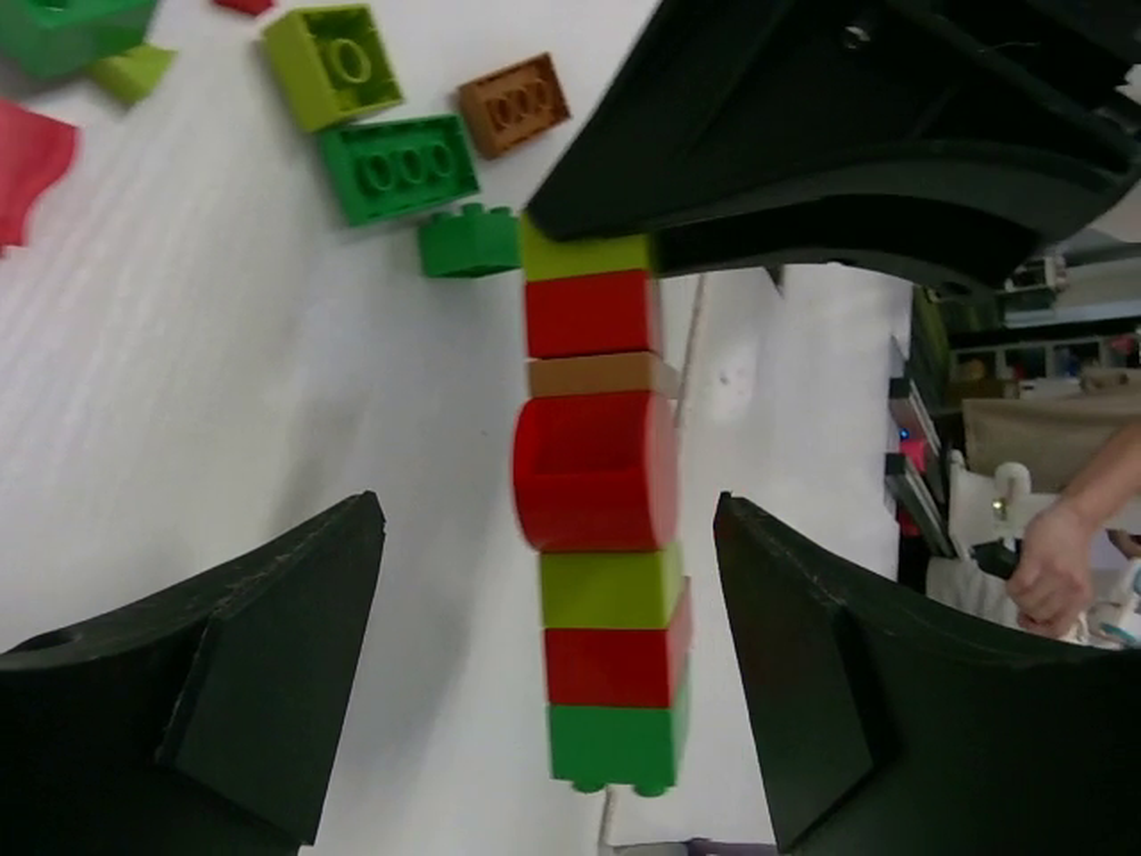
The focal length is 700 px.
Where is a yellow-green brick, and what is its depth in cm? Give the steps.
Location: (548, 259)
Edges: (520, 248), (648, 236)
Apparent size = sqrt((648 - 520)^2 + (248 - 236)^2) = 129 px
Physical size ≈ 3.2 cm
Depth = focal length * physical size / apparent size = 700 * 3.2 / 129 = 17.4 cm
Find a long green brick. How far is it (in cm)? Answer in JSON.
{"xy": [603, 748], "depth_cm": 17.0}
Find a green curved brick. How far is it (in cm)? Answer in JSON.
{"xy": [54, 36], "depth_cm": 15.4}
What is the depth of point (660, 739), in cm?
16.7
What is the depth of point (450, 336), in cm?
28.5
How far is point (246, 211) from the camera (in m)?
0.216
